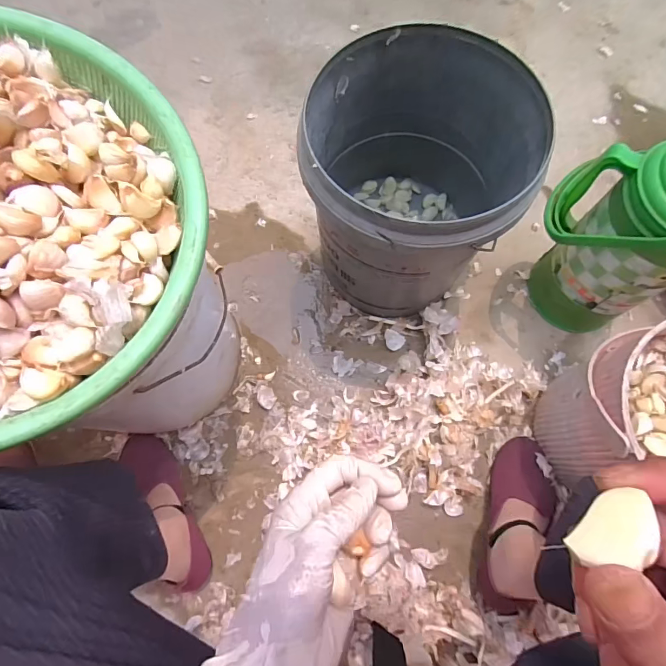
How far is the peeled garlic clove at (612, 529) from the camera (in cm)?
14.6
